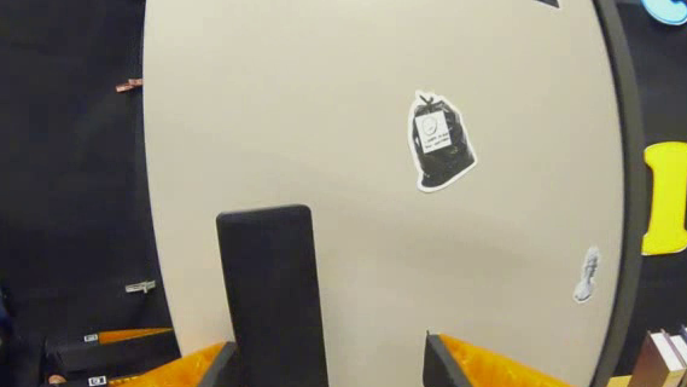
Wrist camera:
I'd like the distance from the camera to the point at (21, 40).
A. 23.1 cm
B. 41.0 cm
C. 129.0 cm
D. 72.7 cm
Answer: D
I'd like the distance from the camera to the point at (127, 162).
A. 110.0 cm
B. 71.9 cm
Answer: A
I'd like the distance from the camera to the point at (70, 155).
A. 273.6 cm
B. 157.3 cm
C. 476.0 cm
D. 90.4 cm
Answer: D
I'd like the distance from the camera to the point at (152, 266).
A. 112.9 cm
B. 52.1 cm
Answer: A
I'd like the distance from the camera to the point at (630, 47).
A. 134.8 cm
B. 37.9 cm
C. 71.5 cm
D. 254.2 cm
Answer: C
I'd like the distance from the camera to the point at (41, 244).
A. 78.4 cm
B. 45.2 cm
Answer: A
